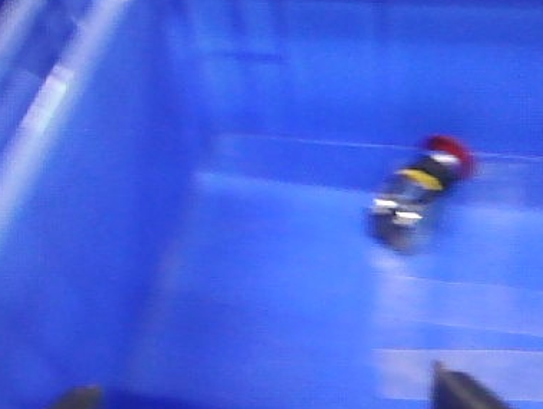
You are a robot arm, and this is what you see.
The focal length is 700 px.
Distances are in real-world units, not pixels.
distance point 238,174 to point 314,108: 7.3 centimeters
sensor-to-point 238,174 distance: 51.9 centimeters
point 129,369 range from camera: 42.4 centimeters
estimated depth of point 179,121: 48.0 centimeters
point 407,205 ↔ point 129,369 distance: 19.8 centimeters
